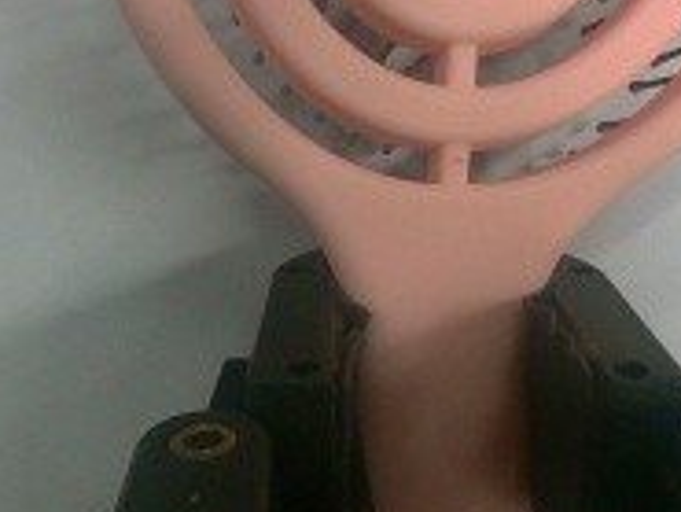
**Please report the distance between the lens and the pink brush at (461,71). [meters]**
0.071 meters

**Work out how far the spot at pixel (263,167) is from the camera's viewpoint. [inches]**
2.9 inches

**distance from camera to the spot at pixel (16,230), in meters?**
0.106 meters

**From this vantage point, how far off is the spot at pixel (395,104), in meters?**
0.071 meters

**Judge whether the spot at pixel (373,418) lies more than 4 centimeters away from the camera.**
yep

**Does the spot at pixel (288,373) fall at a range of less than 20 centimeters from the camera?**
yep

